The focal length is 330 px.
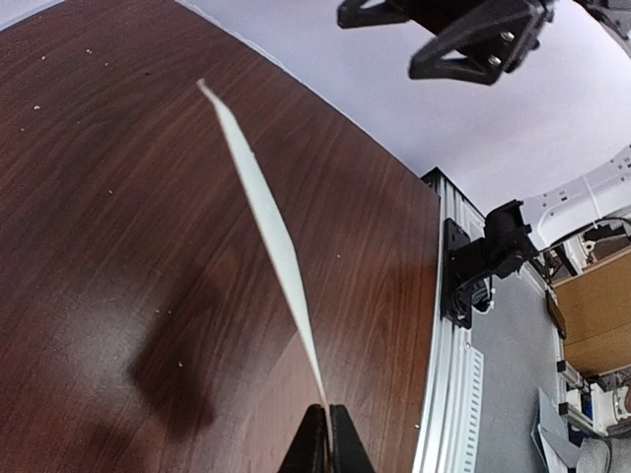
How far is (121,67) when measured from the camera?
1.009ft

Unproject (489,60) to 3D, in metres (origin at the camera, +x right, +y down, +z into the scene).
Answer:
(0.098, -0.110, 0.160)

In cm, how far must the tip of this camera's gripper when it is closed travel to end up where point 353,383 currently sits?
24.2

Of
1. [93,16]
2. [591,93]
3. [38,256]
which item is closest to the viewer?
[38,256]

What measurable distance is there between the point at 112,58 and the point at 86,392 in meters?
0.37

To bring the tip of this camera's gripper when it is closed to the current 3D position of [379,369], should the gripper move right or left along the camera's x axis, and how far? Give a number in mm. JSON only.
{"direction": "right", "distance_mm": 59}

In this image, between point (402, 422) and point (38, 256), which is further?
point (402, 422)

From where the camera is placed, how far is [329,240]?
0.38 m

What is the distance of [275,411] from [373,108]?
515mm

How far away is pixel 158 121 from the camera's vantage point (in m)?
0.31

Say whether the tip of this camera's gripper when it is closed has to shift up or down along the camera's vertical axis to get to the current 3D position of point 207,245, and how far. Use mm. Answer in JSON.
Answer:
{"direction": "up", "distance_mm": 53}

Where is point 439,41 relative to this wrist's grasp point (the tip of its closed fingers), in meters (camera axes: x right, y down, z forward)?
(0.055, -0.152, 0.041)

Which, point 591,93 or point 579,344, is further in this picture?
point 579,344

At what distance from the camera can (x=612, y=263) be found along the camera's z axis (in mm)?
2061

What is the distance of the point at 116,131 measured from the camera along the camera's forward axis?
0.911 feet

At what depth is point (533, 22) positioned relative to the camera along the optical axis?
12.9cm

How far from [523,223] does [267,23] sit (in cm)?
51.7

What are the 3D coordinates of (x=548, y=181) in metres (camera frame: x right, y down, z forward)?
(0.468, -0.134, 0.576)

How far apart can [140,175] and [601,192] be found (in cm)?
51.7

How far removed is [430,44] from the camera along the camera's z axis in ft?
0.45

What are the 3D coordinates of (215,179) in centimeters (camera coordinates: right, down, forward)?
(-11.2, -6.8, 32.6)

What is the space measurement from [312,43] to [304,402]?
53.1 cm

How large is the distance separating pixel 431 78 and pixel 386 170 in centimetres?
37.0

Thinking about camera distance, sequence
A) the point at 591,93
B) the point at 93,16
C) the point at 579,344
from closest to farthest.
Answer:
the point at 93,16 → the point at 591,93 → the point at 579,344

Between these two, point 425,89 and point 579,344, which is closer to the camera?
point 425,89

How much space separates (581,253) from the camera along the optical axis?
1058mm

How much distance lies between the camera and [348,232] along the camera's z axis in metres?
0.41
